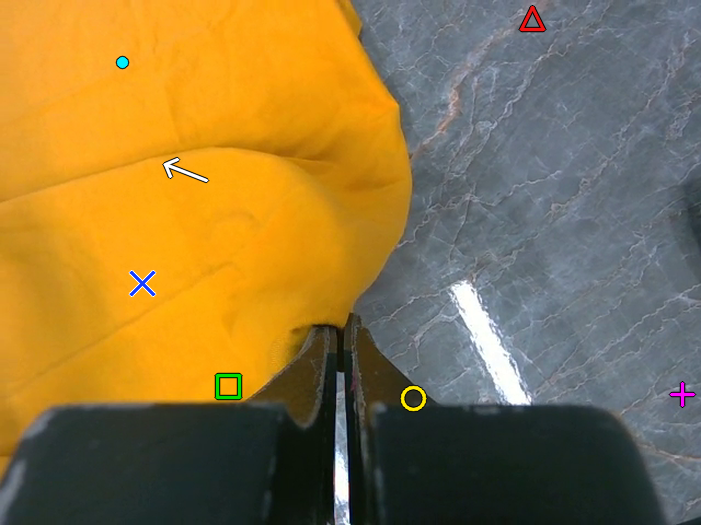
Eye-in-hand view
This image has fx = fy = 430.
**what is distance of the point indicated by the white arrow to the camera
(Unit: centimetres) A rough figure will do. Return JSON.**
{"result_cm": 31}

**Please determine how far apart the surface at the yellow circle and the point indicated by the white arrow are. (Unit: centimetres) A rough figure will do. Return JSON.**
{"result_cm": 29}

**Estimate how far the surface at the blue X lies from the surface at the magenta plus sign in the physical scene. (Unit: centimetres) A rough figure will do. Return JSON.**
{"result_cm": 37}

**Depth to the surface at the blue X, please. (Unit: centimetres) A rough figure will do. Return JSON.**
{"result_cm": 31}

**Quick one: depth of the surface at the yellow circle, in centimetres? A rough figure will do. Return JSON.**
{"result_cm": 8}

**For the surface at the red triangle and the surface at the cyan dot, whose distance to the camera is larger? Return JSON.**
{"result": "surface at the cyan dot"}

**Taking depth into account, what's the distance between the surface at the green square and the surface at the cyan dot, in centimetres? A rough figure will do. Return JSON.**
{"result_cm": 26}

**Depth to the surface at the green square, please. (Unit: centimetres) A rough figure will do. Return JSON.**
{"result_cm": 30}

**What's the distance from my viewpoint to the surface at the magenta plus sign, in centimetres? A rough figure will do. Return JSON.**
{"result_cm": 26}

